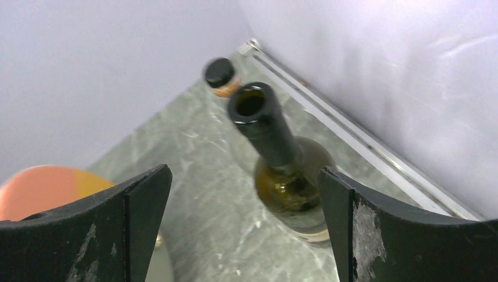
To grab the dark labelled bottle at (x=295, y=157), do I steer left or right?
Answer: right
